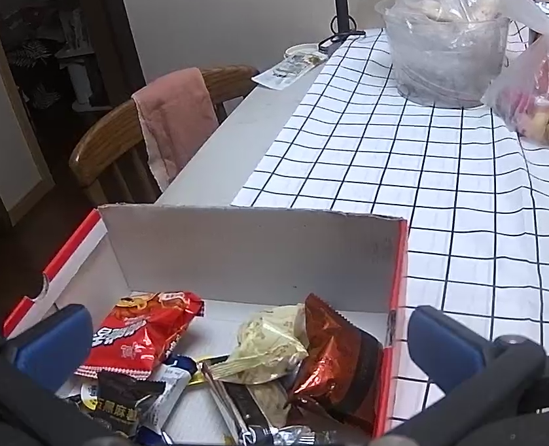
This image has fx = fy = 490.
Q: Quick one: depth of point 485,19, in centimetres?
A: 64.4 cm
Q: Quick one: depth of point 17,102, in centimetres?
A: 201.0 cm
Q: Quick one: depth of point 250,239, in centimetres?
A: 41.1 cm
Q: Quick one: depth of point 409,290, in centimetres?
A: 44.2 cm
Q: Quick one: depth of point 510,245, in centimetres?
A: 45.9 cm
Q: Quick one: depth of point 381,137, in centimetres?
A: 67.3 cm
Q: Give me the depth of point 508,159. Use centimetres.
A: 57.2 cm
